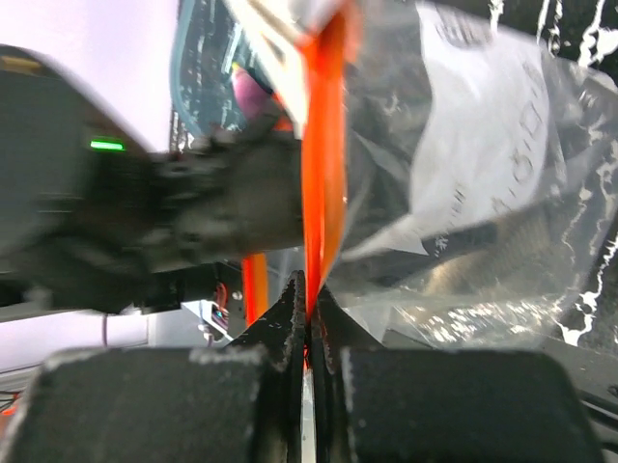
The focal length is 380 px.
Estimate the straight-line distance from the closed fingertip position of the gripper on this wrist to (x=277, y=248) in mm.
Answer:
34

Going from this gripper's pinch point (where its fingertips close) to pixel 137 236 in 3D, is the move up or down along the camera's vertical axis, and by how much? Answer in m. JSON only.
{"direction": "up", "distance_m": 0.019}

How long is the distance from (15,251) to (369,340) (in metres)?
0.092

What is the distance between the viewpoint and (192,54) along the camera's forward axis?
0.676 m

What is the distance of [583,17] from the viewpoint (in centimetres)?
24.9

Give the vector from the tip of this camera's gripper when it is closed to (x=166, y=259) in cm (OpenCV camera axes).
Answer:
(-6.3, -0.9, 1.8)

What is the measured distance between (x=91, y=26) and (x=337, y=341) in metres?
0.832

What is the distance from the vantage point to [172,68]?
1.771ft

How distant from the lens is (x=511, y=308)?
286 mm

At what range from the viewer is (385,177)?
170 millimetres

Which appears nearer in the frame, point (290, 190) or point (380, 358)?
point (380, 358)

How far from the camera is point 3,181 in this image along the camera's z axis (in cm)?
8.7

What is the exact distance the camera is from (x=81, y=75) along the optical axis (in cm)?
68.6

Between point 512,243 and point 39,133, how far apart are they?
0.960ft

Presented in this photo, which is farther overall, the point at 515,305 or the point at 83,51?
the point at 83,51

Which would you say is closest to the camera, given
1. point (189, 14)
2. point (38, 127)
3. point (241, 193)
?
point (38, 127)

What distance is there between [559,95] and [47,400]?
1.043ft

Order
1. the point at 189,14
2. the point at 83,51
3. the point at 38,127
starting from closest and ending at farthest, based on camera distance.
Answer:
the point at 38,127 → the point at 189,14 → the point at 83,51

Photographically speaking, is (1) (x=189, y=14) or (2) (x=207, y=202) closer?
(2) (x=207, y=202)

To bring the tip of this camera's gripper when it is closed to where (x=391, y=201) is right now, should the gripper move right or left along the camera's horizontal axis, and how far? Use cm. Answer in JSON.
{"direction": "right", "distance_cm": 3.8}

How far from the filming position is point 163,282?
20.55 inches

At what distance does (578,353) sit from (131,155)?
0.965 ft

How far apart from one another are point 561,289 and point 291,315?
0.242 m

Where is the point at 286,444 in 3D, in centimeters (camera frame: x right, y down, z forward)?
(-0.4, 3.5, 6.3)

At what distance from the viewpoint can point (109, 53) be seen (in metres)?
0.708

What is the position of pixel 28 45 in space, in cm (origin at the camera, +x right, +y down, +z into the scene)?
(-48.0, -32.1, 63.2)

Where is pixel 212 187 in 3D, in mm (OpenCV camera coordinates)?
(-42, -20, 158)
